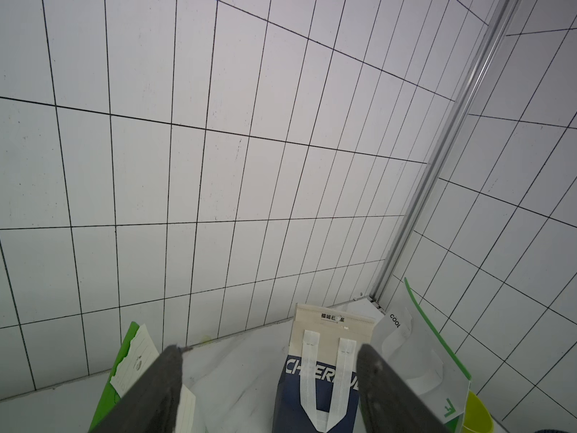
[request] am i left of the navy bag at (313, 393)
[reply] yes
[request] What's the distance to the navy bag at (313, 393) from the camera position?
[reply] I'd estimate 37.8 cm.
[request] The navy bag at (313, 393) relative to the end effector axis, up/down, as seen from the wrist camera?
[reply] 31.2 cm down in the wrist view.
